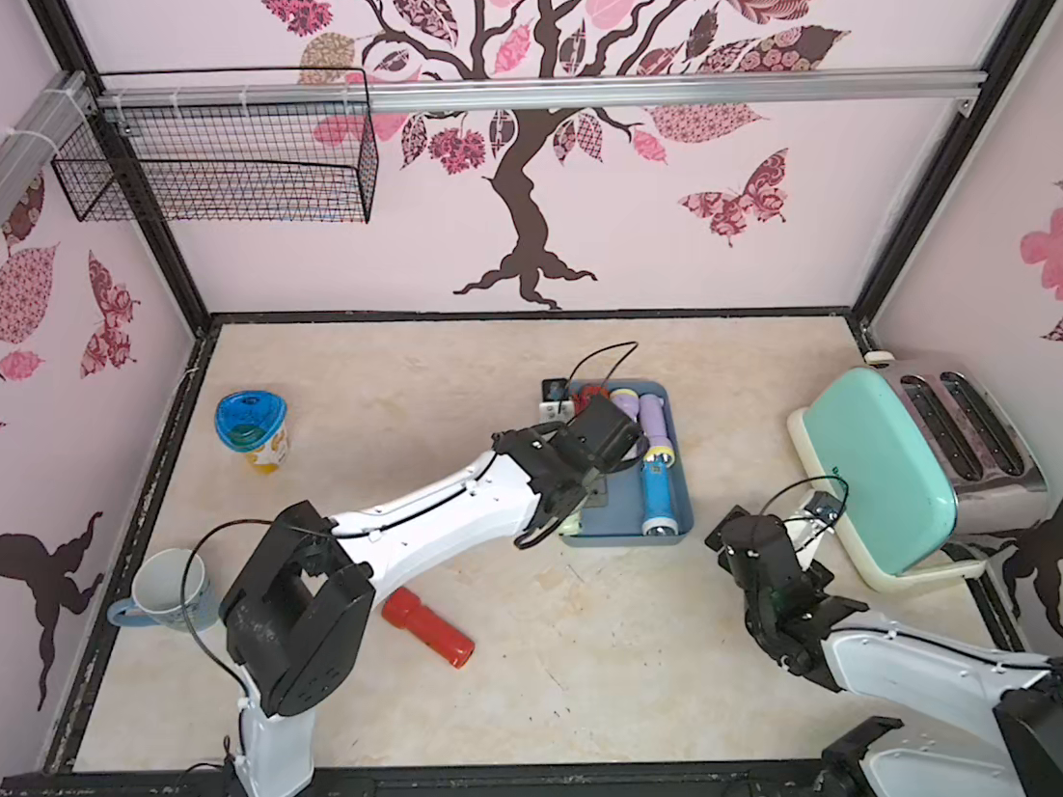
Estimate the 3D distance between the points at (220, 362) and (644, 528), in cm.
75.5
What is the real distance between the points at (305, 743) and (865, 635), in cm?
49.5
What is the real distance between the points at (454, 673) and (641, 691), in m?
0.226
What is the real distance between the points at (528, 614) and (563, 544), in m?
0.106
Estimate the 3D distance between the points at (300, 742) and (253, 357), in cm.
73.1
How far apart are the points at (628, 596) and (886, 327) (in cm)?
72.2
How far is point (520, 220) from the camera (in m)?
1.148
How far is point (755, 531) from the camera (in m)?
0.689
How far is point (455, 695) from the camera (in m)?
0.835
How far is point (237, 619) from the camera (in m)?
0.502
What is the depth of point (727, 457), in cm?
105.6
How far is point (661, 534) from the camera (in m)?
0.945
